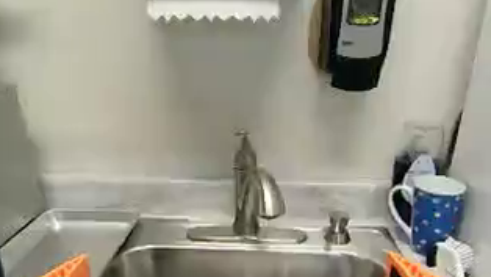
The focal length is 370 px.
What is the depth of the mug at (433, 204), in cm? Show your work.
Actual size ≈ 14.5 cm
Edges: (401, 227), (463, 185)
Size in the image = sqrt((463 - 401)^2 + (227 - 185)^2) = 75 px
Depth = focal length * actual size / size in the image = 370 * 14.5 / 75 = 71.5 cm
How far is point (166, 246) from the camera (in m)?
0.79
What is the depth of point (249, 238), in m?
0.79
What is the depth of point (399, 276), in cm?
16.4
